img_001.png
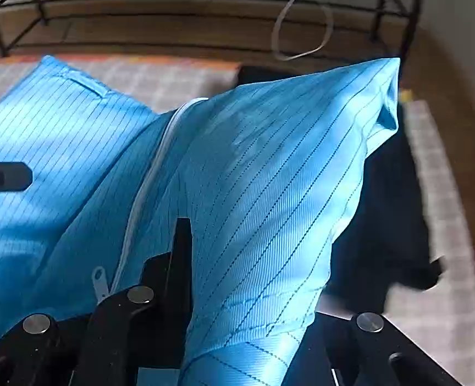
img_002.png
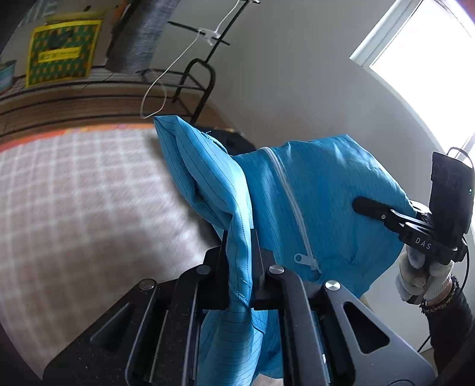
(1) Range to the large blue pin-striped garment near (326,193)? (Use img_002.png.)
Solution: 0.169 meters.
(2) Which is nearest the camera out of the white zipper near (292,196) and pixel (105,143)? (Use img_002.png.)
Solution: The white zipper near (292,196).
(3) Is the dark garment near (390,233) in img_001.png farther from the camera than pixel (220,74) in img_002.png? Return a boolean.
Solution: False
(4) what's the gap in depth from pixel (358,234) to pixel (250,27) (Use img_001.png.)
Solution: 0.824 meters.
